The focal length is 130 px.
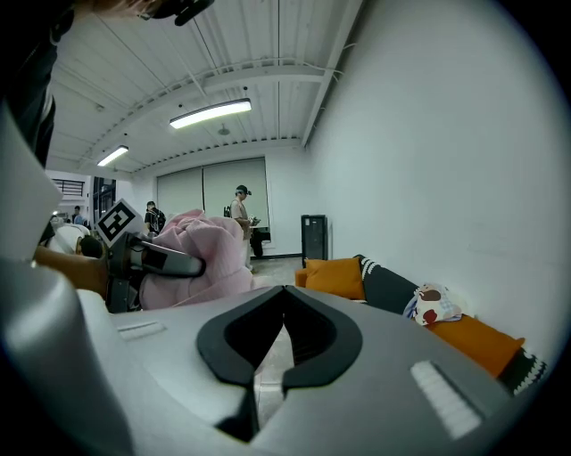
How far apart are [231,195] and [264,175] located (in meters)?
0.904

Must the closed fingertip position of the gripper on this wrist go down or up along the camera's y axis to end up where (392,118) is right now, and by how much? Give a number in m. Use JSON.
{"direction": "up", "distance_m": 0.778}

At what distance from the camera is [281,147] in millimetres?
2744

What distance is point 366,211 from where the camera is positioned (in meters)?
1.109

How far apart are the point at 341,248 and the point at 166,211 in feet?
13.973

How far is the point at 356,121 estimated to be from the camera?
1.018 m

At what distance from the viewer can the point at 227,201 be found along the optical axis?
3.038 metres

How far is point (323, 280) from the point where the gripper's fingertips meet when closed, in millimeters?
1046

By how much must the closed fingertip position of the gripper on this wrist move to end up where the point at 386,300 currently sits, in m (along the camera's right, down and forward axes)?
(0.678, 0.444, 0.608)

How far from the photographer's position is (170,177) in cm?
286.2

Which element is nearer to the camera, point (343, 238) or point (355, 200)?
point (355, 200)

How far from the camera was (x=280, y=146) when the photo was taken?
2.734 metres

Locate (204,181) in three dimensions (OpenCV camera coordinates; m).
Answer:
(-2.018, -1.123, 2.949)

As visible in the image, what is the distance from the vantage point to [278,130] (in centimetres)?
235.7

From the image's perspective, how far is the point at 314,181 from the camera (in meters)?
2.628

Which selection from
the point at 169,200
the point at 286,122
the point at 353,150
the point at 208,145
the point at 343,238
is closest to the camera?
the point at 353,150

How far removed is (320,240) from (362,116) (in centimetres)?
162.4

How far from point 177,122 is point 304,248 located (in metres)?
2.557

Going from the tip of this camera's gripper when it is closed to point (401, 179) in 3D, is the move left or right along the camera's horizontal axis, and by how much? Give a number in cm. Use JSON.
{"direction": "right", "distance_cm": 73.7}

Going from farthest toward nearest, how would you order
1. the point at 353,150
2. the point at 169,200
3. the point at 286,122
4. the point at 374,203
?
1. the point at 169,200
2. the point at 286,122
3. the point at 353,150
4. the point at 374,203

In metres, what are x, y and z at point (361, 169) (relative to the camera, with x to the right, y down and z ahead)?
(0.693, -0.526, 1.097)

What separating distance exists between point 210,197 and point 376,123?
3.405 m

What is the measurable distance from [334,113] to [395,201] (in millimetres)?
1468

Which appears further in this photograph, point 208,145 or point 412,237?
point 208,145

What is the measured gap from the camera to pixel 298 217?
2.937 meters

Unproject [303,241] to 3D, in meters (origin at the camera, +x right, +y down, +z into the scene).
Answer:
(0.274, 0.242, 2.116)

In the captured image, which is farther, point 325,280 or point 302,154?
point 302,154
